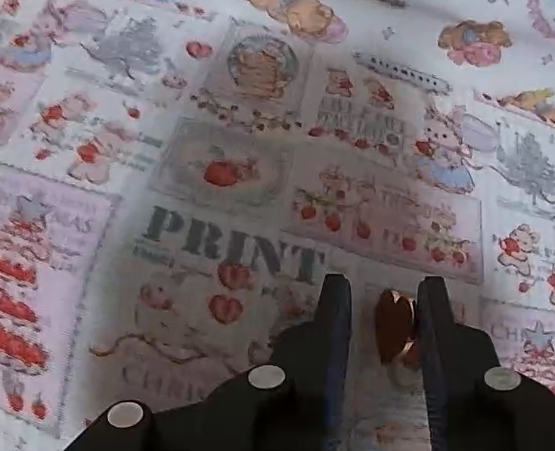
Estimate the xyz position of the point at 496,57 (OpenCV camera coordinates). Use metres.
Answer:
(0.091, -0.071, 0.171)

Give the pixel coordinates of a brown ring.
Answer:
(395, 321)

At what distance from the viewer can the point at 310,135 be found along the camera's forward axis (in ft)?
0.533

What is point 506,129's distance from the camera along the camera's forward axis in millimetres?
183

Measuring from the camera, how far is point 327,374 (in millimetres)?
85

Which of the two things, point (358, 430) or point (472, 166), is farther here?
point (472, 166)

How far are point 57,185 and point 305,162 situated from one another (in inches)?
3.32

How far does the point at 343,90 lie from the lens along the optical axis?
174 mm

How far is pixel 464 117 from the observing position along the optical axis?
0.595ft

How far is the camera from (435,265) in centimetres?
14.9

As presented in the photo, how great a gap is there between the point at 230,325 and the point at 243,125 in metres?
0.069

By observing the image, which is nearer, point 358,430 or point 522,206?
point 358,430

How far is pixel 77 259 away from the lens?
0.423 feet

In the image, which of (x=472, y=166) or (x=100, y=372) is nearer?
(x=100, y=372)

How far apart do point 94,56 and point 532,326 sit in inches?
7.58

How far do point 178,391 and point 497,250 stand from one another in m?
0.119

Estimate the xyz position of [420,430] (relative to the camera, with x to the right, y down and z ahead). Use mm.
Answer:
(39, 62, 125)

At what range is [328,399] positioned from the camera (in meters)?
0.081
